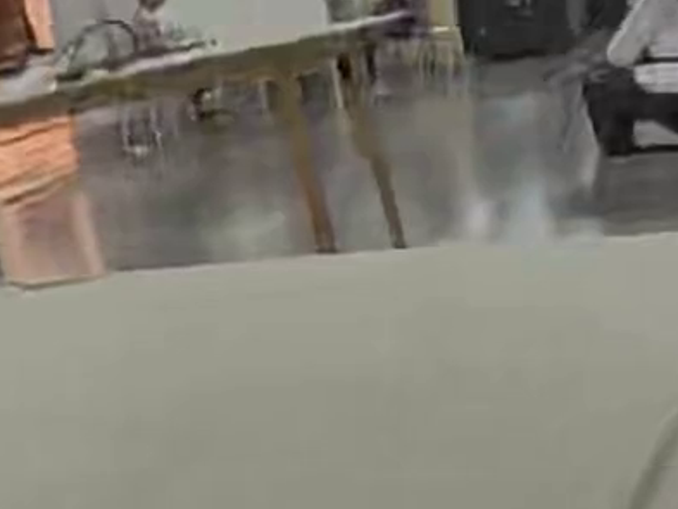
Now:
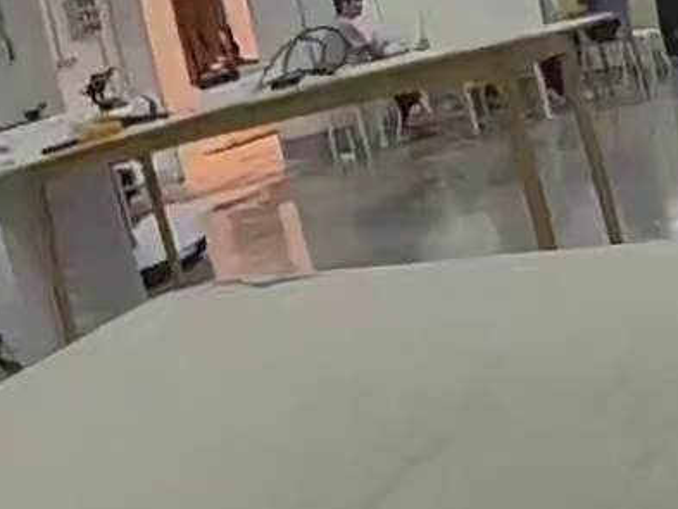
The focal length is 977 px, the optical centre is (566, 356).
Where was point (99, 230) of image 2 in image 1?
out of view
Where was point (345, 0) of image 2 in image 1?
out of view
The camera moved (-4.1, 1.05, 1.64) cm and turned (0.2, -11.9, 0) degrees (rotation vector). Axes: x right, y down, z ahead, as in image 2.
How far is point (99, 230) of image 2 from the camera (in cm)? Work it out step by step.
Match in image 1: out of view, so can't triangulate
Depth ≈ 299.3 cm
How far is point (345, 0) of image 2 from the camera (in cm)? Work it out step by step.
Match in image 1: out of view, so can't triangulate
Depth ≈ 666.9 cm
